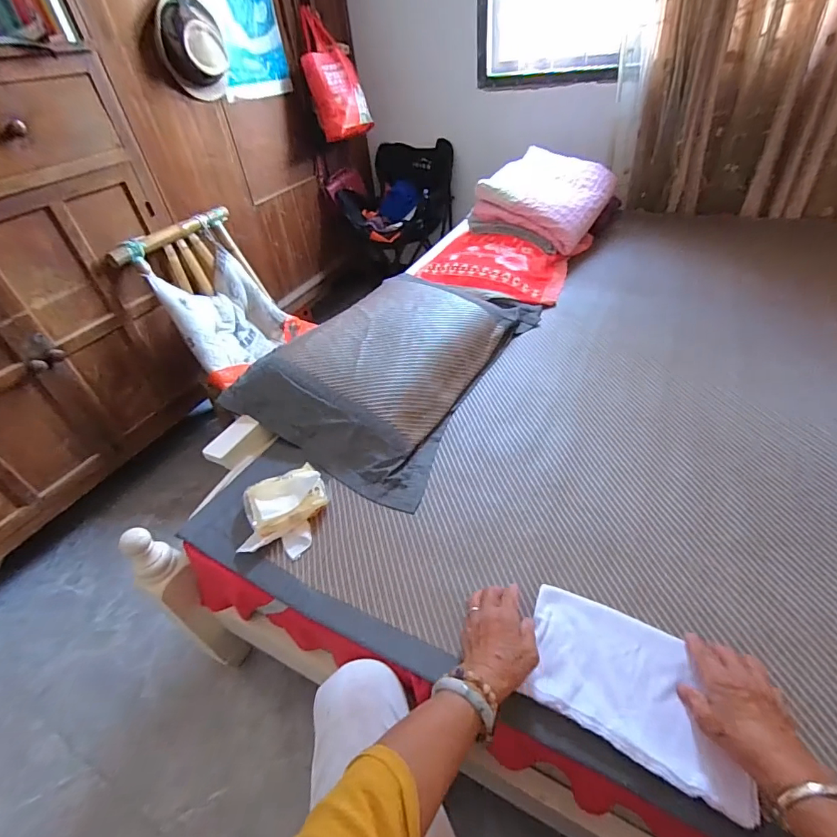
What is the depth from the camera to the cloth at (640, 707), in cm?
51.2
